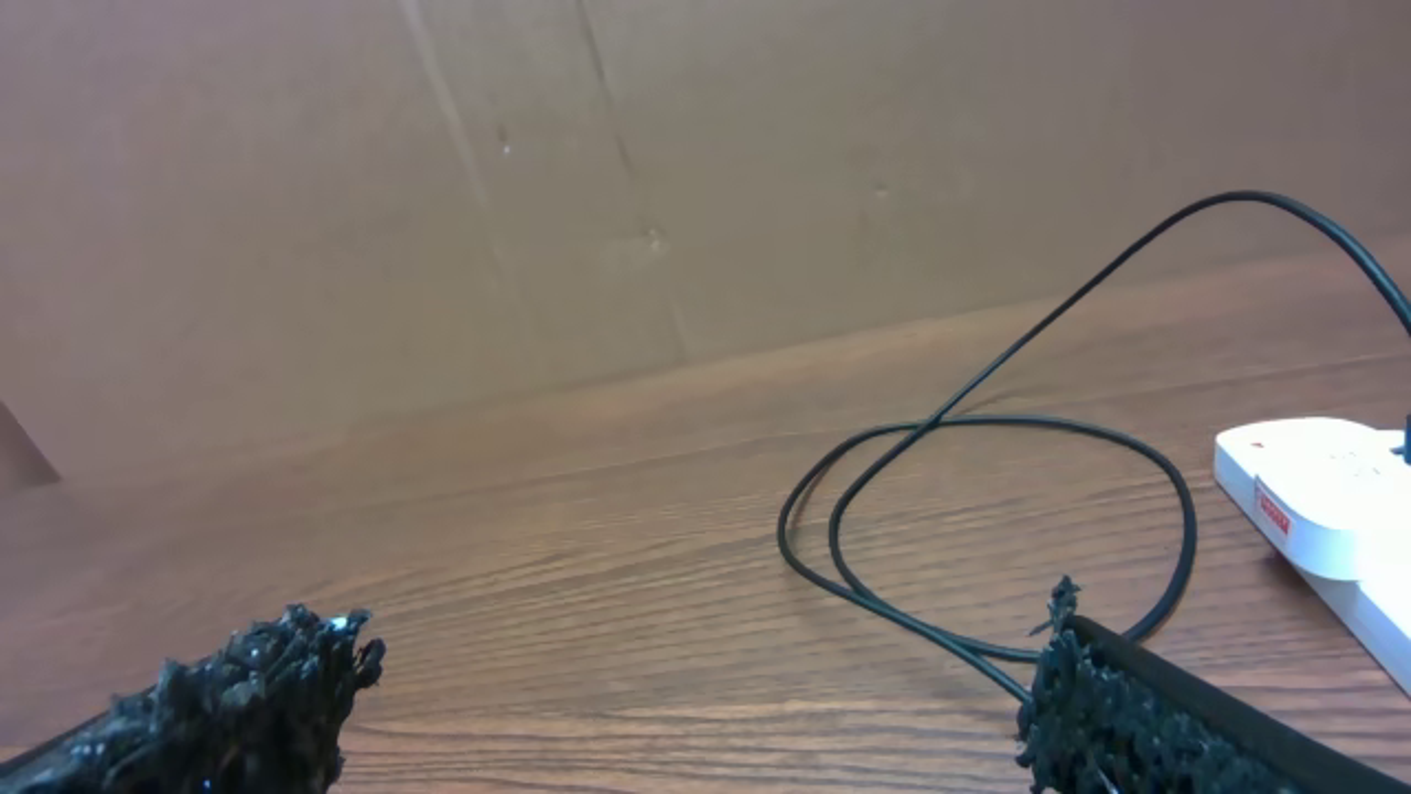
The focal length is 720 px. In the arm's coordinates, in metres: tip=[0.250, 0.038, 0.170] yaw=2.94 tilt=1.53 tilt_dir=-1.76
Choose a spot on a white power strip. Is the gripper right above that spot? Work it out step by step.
White power strip: at (1310, 473)
Going straight down, the gripper lands: below the image
Gap right in the image ≈ 0.216 m
Gap up in the image ≈ 0.176 m
Image right, in the arm's axes = (cos(yaw), sin(yaw)) = (cos(2.94), sin(2.94)) = (-0.980, 0.200)
Image up, in the arm's axes = (-sin(yaw), cos(yaw)) = (-0.200, -0.980)
Move = gap right × image right + gap up × image up = 0.216 × (-0.980, 0.200) + 0.176 × (-0.200, -0.980) = (-0.247, -0.129) m
Target = tip + move = (0.250, 0.038) + (-0.247, -0.129) = (0.003, -0.091) m
Length of the move = √((-0.247)² + (-0.129)²) = 0.279 m
Lined up (within 0.02 m)? 0.279 ≥ 0.02, so no
